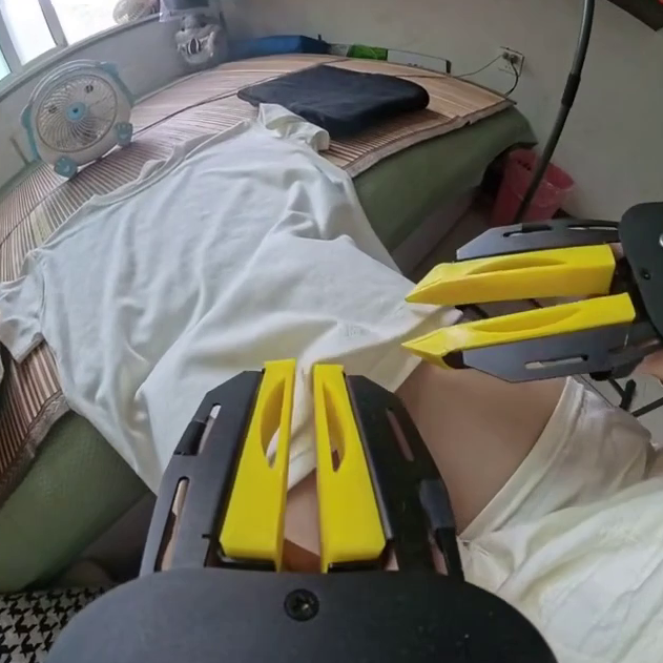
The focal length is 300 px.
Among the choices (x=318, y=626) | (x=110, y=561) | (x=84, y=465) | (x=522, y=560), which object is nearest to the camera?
(x=318, y=626)

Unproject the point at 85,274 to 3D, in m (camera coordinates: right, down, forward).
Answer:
(-0.419, -0.117, 0.403)

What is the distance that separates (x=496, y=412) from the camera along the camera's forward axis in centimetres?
22.8

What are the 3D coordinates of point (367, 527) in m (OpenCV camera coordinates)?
(0.010, 0.047, 0.061)

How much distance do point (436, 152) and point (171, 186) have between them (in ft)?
1.92

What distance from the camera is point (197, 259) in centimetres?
41.2

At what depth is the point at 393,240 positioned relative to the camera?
57.6cm

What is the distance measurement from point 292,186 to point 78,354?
0.42 meters

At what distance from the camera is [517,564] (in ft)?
0.49

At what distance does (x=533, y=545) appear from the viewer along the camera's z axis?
0.499ft

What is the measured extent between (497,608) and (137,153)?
103.5cm

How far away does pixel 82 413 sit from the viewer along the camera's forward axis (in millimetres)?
282

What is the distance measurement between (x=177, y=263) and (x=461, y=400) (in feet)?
1.37

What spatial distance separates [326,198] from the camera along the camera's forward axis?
456 mm

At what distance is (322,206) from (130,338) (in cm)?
33.7

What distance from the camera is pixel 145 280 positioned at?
396 mm

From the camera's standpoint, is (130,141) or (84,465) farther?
(130,141)

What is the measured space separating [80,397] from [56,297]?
0.730ft

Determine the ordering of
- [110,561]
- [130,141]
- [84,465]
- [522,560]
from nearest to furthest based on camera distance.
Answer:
[522,560] → [84,465] → [110,561] → [130,141]

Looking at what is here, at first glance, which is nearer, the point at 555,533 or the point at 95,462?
the point at 555,533

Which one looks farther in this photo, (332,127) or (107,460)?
(332,127)

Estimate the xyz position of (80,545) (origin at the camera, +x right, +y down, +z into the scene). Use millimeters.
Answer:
(-393, 319, 271)

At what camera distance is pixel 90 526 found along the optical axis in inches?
11.02
